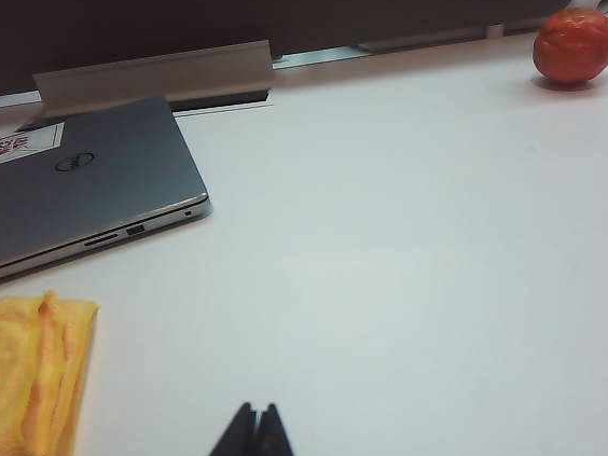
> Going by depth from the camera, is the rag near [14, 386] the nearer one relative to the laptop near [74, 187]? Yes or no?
Yes.
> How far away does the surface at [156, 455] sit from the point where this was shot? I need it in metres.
0.244
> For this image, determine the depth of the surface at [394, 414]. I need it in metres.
0.241
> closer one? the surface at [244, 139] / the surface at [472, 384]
surface at [472, 384]
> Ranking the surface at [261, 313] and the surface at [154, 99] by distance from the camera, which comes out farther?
surface at [154, 99]
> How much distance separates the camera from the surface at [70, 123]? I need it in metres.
0.635
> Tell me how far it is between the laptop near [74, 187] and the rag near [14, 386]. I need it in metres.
0.249
